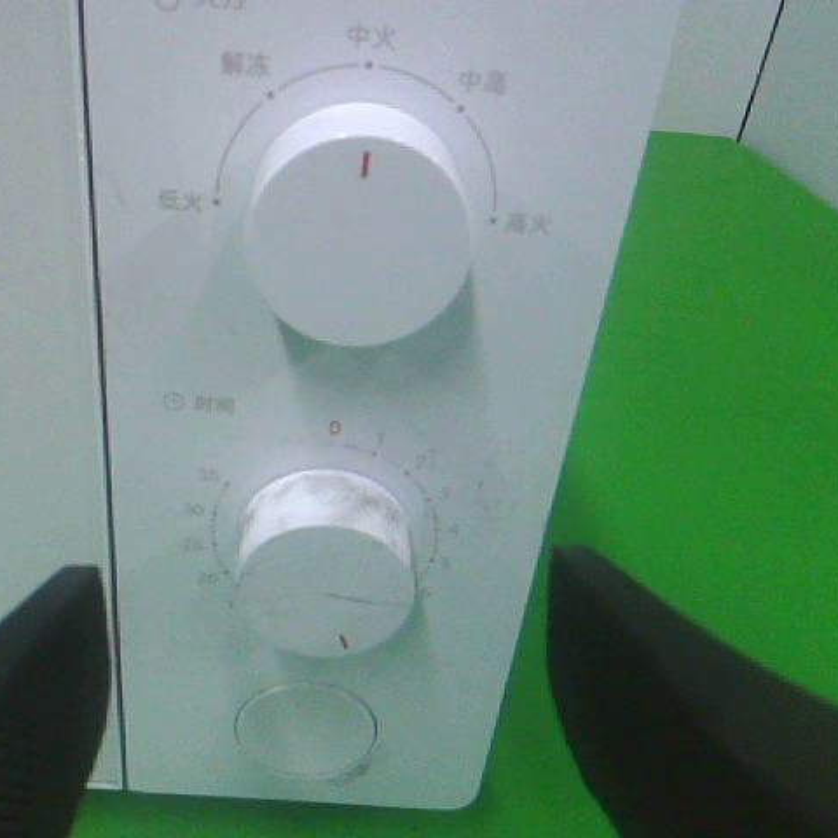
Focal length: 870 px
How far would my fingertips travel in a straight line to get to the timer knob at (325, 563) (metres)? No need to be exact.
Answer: Estimated at 0.05 m.
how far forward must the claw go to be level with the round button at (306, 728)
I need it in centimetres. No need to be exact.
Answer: That'd be 7 cm.
